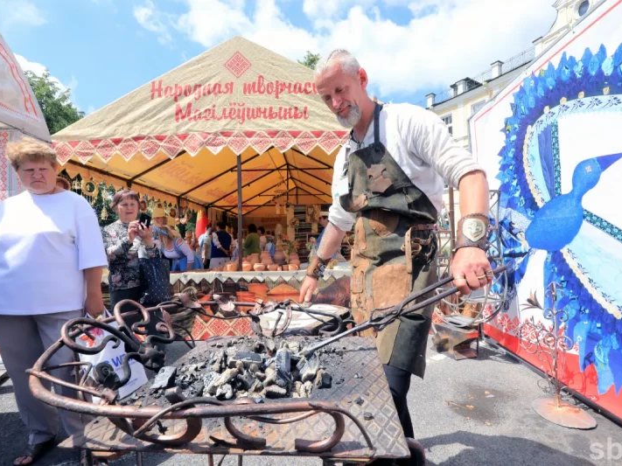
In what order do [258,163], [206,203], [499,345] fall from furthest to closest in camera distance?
1. [206,203]
2. [258,163]
3. [499,345]

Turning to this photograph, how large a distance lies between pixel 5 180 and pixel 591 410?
19.3ft

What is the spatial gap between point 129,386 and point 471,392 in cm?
281

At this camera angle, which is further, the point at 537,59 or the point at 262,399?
the point at 537,59

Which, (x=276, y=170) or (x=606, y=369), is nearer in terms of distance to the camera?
(x=606, y=369)

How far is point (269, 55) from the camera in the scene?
4.81 m

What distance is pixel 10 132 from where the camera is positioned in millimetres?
3748

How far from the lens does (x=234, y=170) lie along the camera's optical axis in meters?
8.04

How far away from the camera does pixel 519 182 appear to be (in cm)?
371

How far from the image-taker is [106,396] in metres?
0.88

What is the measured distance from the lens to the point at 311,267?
2.19 metres

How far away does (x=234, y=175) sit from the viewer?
28.2 feet

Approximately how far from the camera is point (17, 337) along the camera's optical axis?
2215mm

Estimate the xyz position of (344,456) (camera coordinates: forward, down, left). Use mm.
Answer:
(880, 554, -82)

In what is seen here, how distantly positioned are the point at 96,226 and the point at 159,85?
3.22 metres

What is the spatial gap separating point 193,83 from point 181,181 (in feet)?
11.2

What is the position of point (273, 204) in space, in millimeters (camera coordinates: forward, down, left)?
(10981, -890, 1156)

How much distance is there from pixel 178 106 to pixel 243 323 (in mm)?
3035

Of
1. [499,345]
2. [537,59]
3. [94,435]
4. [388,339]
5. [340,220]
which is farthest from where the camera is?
[499,345]

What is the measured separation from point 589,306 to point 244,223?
9.94 meters

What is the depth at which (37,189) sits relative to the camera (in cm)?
218

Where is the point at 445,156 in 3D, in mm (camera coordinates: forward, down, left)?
(1543, -336, -588)

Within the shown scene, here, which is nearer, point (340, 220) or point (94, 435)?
point (94, 435)
